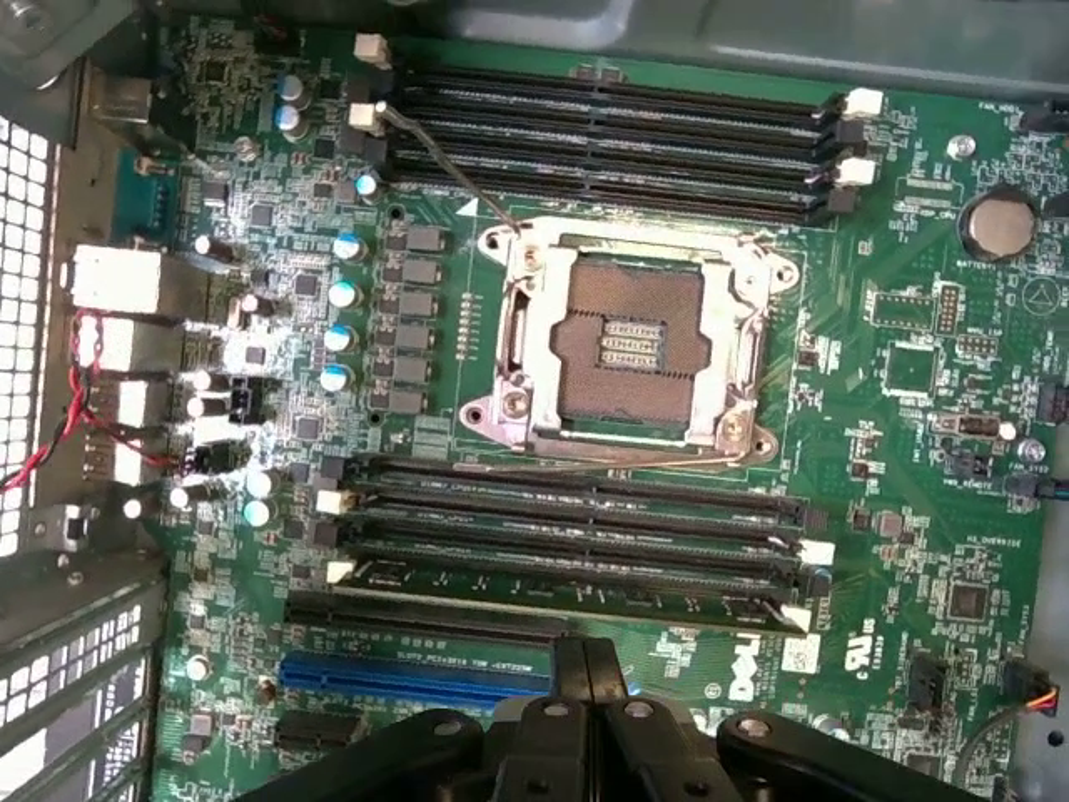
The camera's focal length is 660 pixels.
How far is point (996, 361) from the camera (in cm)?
21.5
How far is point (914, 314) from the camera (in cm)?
21.5
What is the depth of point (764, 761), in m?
0.093
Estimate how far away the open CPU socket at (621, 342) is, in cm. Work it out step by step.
True span ≈ 8.5 cm
Edges: (498, 331), (759, 356)
Span in pixels = √((759 − 498)² + (356 − 331)²) = 262 px
Distance from the camera = focal length × true span / span in pixels = 660 × 8.5 / 262 = 21.4 cm
